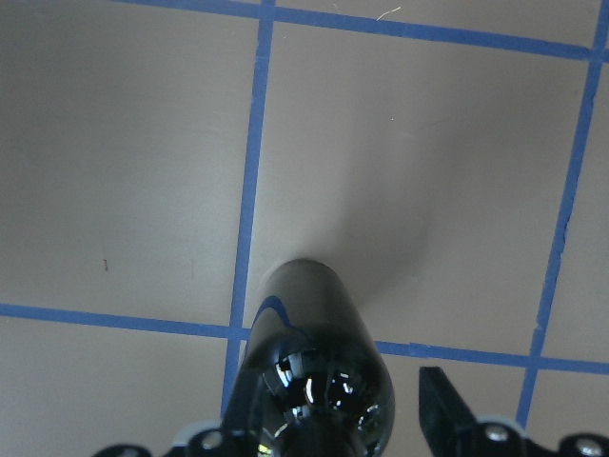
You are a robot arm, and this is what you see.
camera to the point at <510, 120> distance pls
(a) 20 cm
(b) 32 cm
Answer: b
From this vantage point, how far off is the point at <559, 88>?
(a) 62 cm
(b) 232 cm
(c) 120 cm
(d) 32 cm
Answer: d
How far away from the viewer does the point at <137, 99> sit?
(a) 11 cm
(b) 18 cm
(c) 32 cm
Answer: c
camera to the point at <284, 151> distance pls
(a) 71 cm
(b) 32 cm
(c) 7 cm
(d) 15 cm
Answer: b
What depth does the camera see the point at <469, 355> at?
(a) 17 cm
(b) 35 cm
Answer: b
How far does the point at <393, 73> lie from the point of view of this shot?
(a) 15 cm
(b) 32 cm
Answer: b
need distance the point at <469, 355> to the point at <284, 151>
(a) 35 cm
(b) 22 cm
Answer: b
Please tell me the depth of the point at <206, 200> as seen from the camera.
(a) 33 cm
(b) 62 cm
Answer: a
